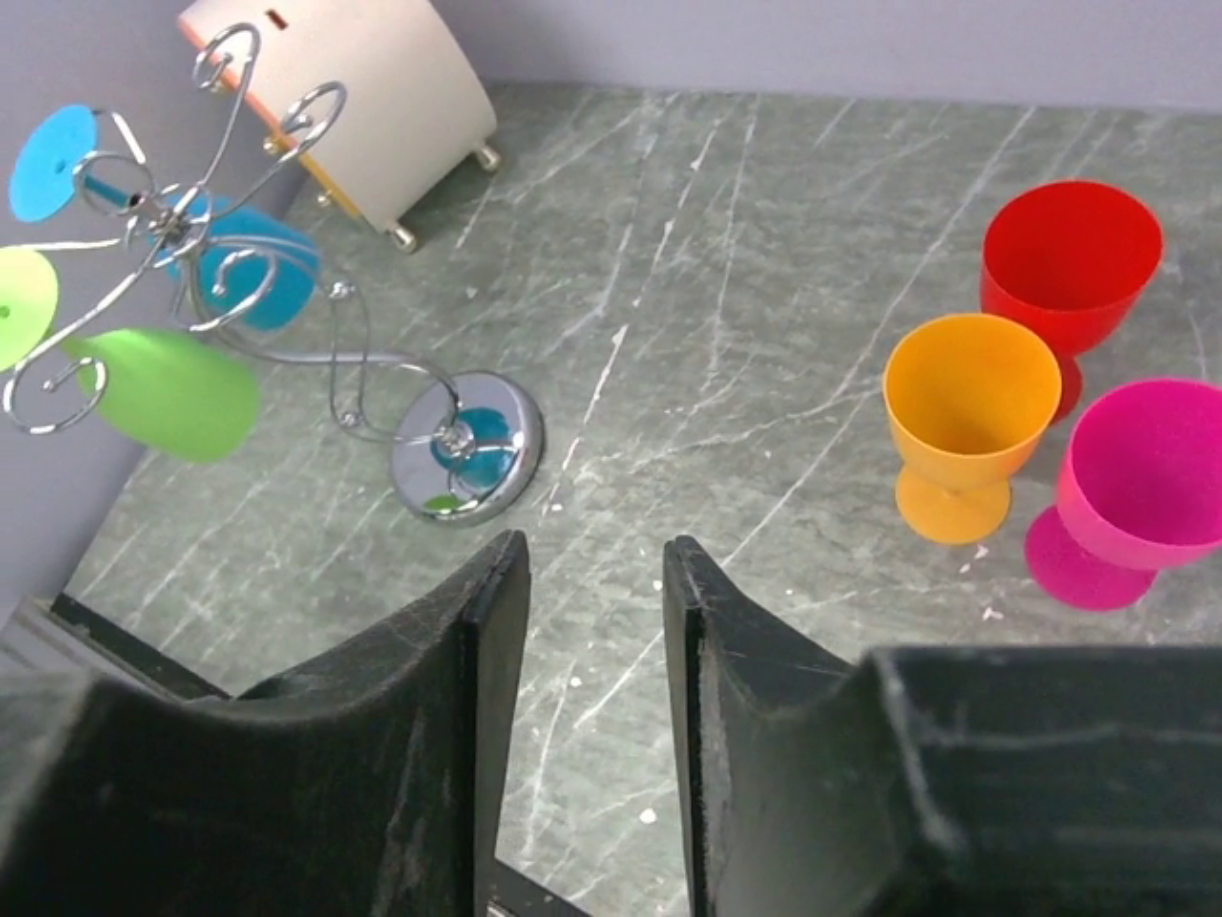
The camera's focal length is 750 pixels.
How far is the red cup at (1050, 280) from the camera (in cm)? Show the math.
True size ~ 8.2 cm
Endpoints: (984, 241), (1120, 323)
Size in pixels = sqrt((1120 - 984)**2 + (323 - 241)**2) = 159 px
Depth = focal length * true size / size in pixels = 750 * 8.2 / 159 = 38.7 cm
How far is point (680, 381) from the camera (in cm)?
63.1
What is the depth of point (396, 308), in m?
0.777
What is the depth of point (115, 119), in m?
0.440
